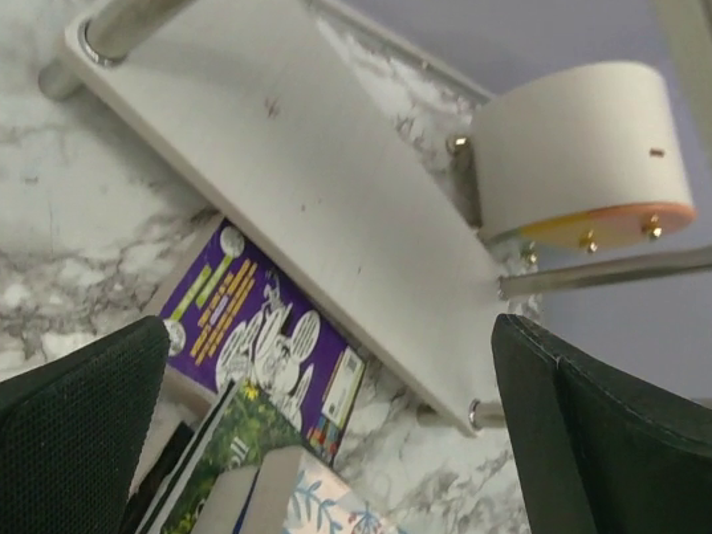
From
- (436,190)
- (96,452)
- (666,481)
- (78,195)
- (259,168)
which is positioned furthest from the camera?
(436,190)

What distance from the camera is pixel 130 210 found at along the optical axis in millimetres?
401

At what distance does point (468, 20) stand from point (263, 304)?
0.475 metres

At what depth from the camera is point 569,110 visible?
62.5cm

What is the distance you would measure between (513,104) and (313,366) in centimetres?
40.2

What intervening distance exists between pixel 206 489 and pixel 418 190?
0.375 m

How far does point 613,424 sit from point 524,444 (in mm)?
44

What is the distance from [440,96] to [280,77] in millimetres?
383

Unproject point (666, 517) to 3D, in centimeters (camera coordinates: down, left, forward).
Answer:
(3.0, -3.7, 6.9)

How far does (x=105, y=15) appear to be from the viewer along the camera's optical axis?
30.8 cm

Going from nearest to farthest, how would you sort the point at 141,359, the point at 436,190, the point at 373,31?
the point at 141,359 → the point at 436,190 → the point at 373,31

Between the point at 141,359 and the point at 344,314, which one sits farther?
the point at 344,314

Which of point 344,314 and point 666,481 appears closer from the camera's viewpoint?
point 666,481

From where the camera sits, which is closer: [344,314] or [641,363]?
[344,314]

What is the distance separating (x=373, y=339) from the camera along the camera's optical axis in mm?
480

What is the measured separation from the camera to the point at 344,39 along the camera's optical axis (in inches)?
24.70

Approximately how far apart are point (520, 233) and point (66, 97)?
48.6 cm

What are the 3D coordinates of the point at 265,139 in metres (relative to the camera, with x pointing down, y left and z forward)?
(-0.093, 0.066, 0.421)

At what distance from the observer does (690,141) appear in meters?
0.824

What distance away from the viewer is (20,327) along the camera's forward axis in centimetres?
33.6

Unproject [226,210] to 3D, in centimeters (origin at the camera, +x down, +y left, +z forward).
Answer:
(-3.9, 9.0, 39.6)

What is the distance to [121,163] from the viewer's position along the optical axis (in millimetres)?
401

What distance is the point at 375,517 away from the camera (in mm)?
281
